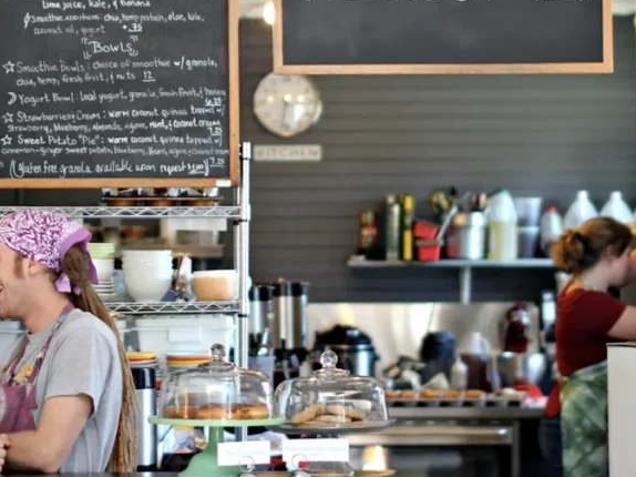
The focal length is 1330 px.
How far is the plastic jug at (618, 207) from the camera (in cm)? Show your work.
Endpoints: (601, 208), (634, 219)
Physical size ≈ 21.8 cm
Size in the image = sqrt((634 - 601)^2 + (219 - 208)^2) = 35 px
Depth = focal length * physical size / size in the image = 1330 * 21.8 / 35 = 828.4 cm
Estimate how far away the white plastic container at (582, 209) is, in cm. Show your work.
Endpoints: (563, 224), (595, 206)
Physical size ≈ 22.9 cm
Size in the image = sqrt((595 - 563)^2 + (224 - 206)^2) = 37 px
Depth = focal length * physical size / size in the image = 1330 * 22.9 / 37 = 823.2 cm
